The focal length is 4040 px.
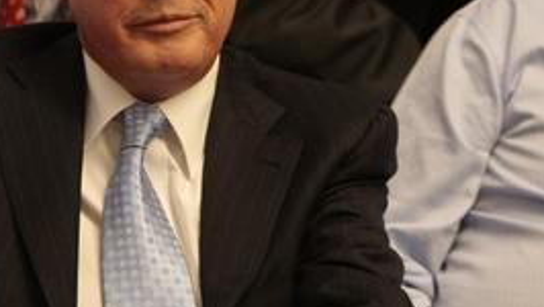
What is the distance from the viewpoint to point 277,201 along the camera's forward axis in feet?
16.8

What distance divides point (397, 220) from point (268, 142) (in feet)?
2.59

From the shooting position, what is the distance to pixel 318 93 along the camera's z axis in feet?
17.6

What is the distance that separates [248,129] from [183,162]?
94mm

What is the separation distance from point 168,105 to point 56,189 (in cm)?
24

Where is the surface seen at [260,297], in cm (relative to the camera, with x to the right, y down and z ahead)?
(-1, 18, 506)

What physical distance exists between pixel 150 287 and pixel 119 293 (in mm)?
39

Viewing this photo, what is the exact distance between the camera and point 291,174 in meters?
5.17

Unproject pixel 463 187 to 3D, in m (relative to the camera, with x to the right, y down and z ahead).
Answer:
(0.28, 0.05, 5.96)

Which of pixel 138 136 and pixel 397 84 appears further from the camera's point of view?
pixel 397 84

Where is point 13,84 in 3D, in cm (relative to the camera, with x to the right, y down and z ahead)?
(-33, -9, 523)

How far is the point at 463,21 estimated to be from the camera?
6138mm

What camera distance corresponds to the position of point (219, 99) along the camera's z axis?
5276mm

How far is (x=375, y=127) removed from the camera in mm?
5335

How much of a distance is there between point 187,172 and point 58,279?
30cm

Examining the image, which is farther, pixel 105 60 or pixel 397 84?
pixel 397 84

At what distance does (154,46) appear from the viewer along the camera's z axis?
5141 mm

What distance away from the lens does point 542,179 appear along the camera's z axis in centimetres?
598

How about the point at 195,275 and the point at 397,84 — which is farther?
the point at 397,84

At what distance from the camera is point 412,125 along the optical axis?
606cm

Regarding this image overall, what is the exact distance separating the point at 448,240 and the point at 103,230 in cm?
97
